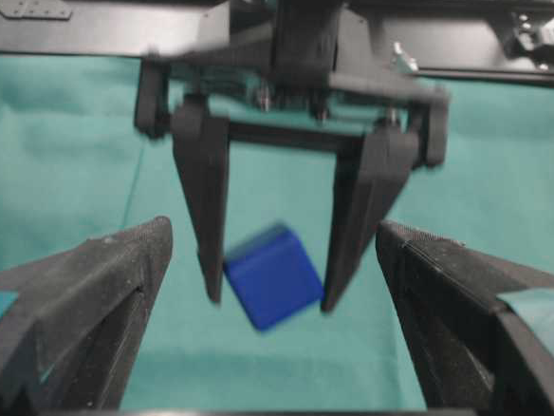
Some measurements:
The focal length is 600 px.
**Find the depth of the surface at (x=403, y=362).**
About 466 millimeters

**What distance is the surface at (x=489, y=190) from the camera at?**
About 588 millimeters

**How far into the scene is the surface at (x=46, y=135), counting from the camera?**
About 609 millimeters

**How far away does the surface at (x=40, y=87) sit from the point where this was shot?**
About 647 millimeters

**Depth check: is the surface at (x=49, y=85) in front of the surface at (x=366, y=334) from the camera's point of view?**
No

